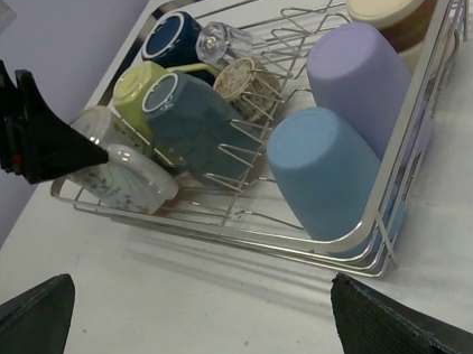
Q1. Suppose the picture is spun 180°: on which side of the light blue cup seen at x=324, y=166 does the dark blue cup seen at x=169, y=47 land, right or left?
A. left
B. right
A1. B.

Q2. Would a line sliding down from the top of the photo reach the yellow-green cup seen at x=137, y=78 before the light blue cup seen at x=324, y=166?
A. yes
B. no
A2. A.

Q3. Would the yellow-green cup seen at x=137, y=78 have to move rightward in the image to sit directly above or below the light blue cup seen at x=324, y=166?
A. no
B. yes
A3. B.

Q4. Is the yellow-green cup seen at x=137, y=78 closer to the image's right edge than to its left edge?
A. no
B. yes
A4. A.

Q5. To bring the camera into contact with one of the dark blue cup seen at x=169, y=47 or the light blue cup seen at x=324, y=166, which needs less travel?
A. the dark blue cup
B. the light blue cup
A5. B.

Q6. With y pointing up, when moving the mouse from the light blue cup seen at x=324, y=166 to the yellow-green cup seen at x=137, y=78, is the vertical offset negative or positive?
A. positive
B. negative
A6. A.

